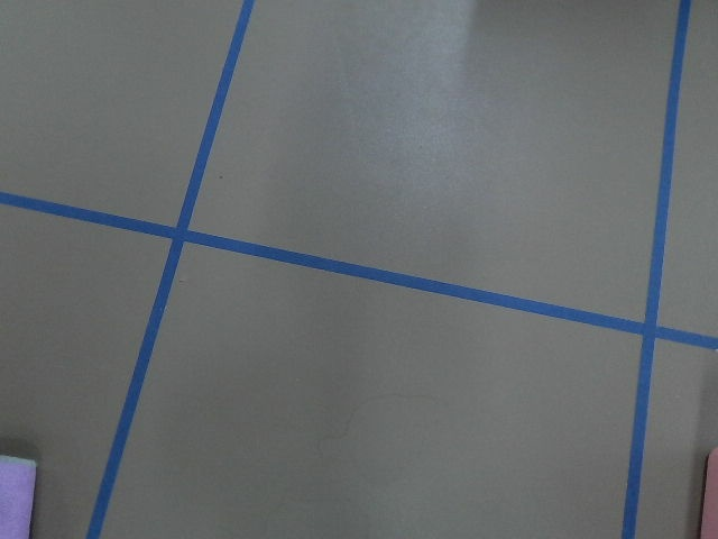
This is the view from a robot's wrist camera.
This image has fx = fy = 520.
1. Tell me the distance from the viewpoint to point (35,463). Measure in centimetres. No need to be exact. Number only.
39
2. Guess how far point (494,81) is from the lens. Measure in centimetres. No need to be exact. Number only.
46
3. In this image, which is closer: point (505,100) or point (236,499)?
point (236,499)
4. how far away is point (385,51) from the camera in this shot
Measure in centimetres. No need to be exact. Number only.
47
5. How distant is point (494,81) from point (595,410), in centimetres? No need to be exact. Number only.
29
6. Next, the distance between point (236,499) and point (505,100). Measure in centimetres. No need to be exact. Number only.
40
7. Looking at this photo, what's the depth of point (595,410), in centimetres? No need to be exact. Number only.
41
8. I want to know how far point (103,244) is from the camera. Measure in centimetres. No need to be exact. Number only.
43
